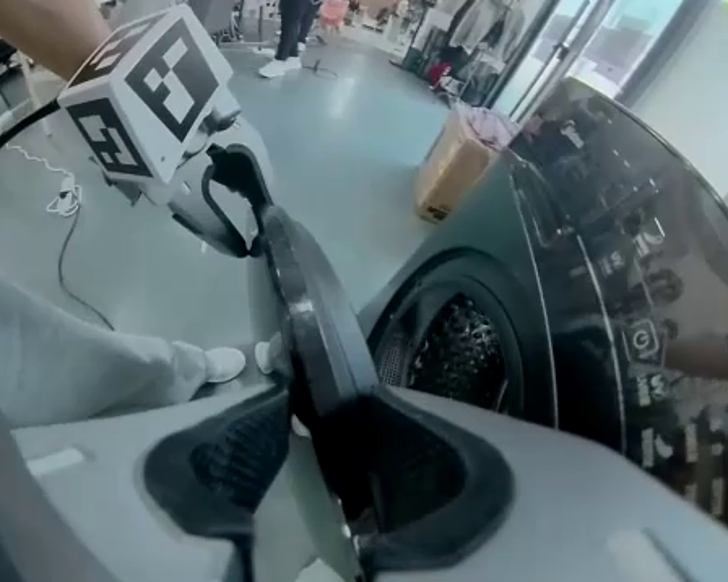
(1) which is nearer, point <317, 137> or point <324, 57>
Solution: Point <317, 137>
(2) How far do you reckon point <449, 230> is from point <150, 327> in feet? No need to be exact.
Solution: 3ft
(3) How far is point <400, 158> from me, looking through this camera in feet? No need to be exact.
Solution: 5ft
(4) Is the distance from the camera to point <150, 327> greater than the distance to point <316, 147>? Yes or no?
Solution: No
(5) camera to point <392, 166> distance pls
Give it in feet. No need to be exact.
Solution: 5ft
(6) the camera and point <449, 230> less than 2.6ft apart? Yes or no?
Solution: Yes
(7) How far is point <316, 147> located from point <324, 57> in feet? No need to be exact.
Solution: 7ft
